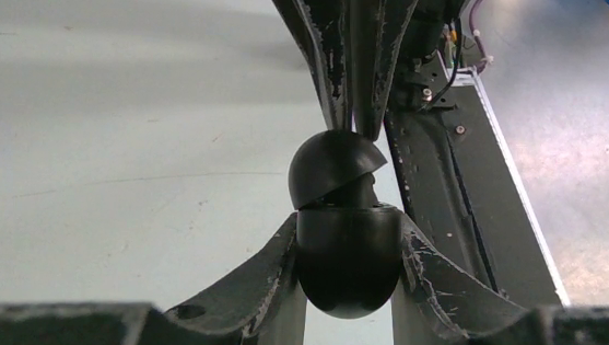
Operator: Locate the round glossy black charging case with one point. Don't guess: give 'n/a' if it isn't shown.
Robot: (349, 271)
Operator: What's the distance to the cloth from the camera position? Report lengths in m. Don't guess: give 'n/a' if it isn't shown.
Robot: n/a
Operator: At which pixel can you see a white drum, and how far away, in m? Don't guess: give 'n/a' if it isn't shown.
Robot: n/a
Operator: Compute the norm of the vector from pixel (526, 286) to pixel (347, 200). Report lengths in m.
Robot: 0.36 metres.
